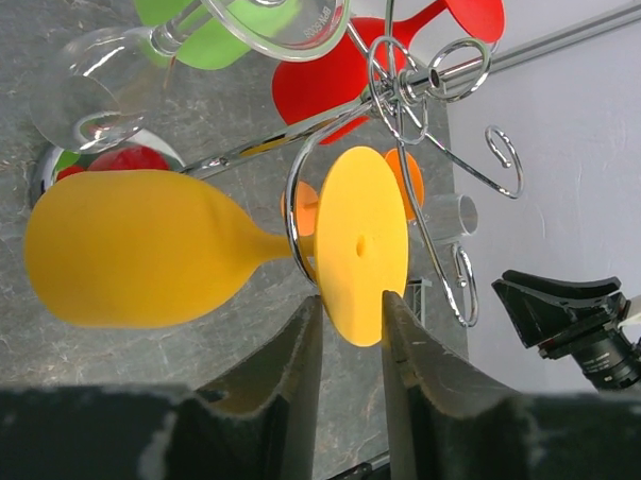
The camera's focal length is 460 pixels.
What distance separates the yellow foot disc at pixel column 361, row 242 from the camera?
about 17.9 centimetres

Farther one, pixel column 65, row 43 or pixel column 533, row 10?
pixel column 533, row 10

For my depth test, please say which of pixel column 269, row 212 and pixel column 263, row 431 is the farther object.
pixel column 269, row 212

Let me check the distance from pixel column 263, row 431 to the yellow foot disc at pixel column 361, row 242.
about 13.5 centimetres

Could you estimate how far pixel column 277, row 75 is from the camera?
about 37.3 centimetres

